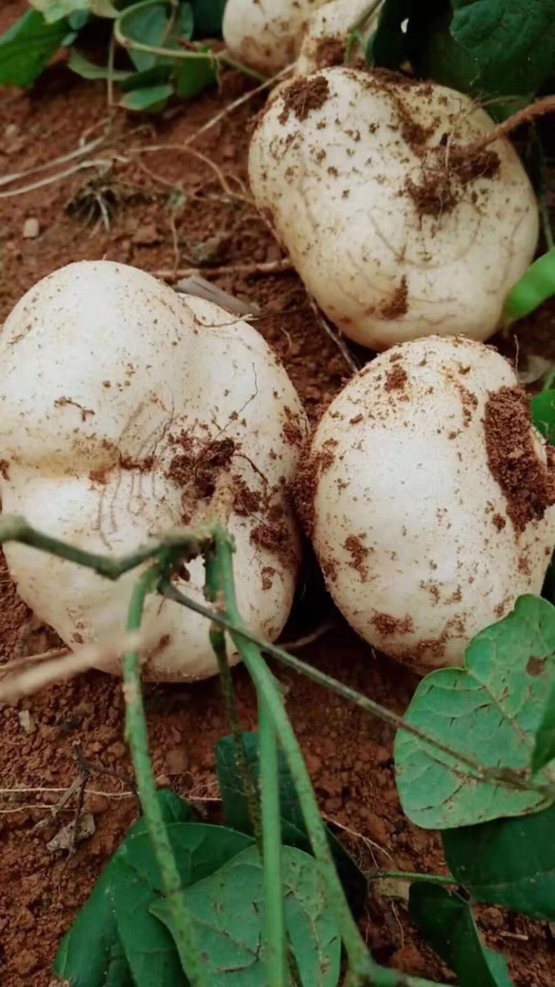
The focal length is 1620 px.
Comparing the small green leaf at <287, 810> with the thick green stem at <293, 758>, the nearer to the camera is the thick green stem.
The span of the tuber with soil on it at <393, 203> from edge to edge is 121 mm.
